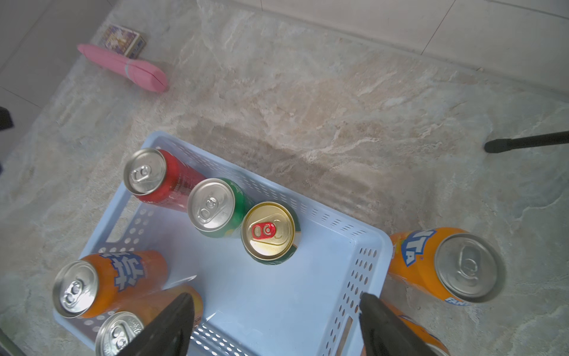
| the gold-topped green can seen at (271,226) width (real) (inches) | 2.4 |
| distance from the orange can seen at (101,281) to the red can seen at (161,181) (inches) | 4.7 |
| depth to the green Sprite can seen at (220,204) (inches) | 8.6 |
